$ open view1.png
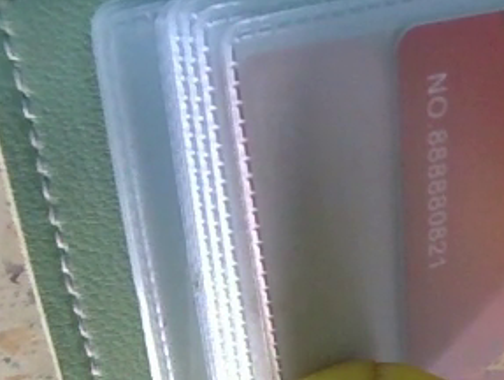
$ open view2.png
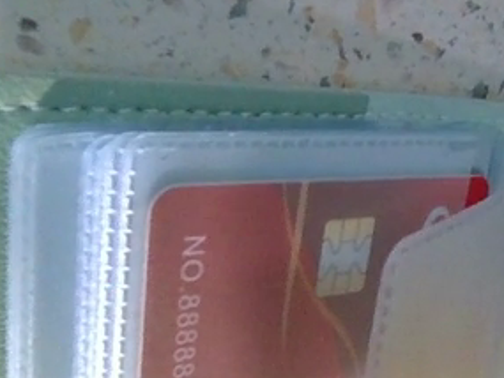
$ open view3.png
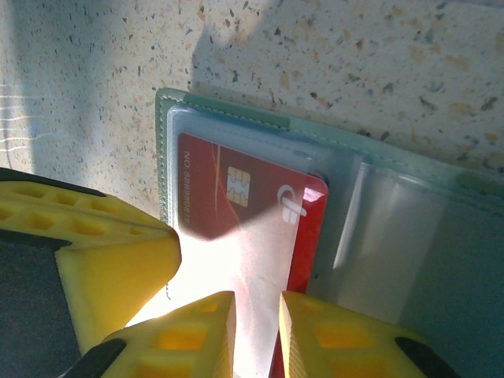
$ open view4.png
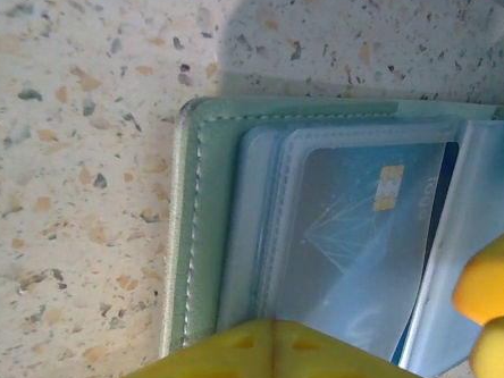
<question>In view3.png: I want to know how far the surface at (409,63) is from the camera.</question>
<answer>6.5 centimetres</answer>
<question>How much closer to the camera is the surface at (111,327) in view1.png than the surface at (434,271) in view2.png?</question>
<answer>2.0 centimetres</answer>
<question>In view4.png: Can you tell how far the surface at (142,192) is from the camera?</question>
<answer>7.9 centimetres</answer>
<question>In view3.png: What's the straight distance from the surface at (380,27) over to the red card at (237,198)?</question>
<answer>5.6 centimetres</answer>
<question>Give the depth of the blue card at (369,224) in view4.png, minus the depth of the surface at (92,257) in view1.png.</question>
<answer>2.1 centimetres</answer>
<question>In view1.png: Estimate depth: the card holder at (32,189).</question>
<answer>7.5 centimetres</answer>
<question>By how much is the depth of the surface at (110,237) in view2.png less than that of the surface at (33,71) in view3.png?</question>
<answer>15.3 centimetres</answer>
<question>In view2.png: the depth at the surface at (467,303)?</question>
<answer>11.3 centimetres</answer>
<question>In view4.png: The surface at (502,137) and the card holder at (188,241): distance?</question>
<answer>10.1 centimetres</answer>
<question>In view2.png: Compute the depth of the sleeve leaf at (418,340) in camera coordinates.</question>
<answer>10.7 centimetres</answer>
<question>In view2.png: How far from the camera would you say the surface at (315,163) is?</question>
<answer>8.7 centimetres</answer>
